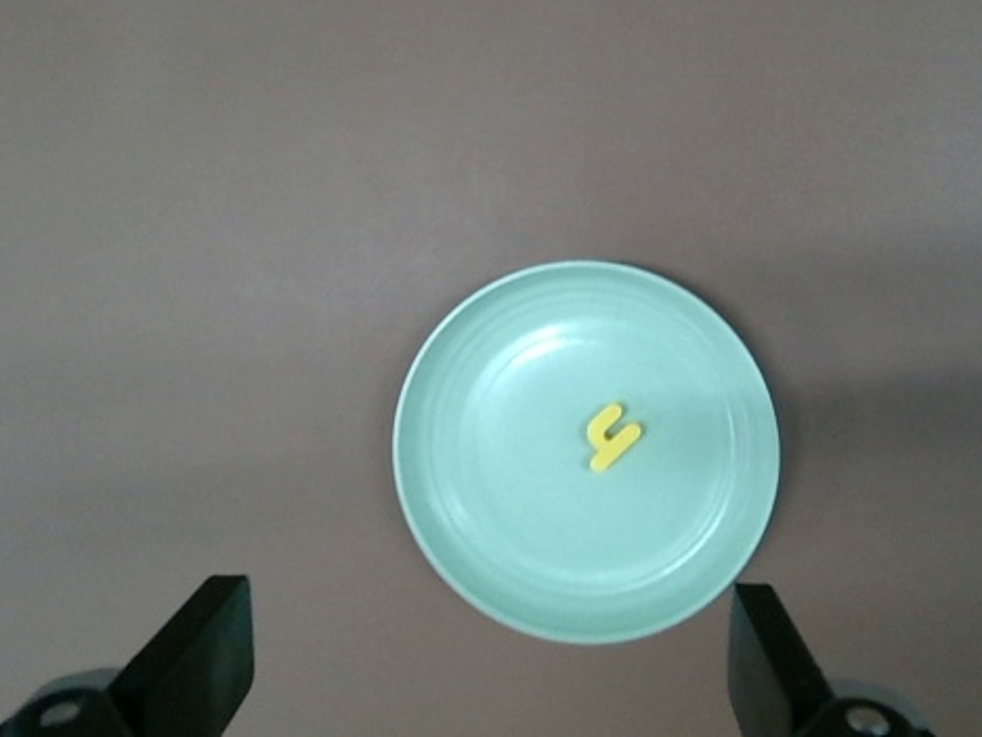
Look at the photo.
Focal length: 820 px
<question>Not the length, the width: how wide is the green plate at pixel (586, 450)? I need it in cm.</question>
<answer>Something like 20.1 cm.</answer>
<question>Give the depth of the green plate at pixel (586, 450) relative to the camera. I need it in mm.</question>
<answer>Maybe 436 mm.</answer>
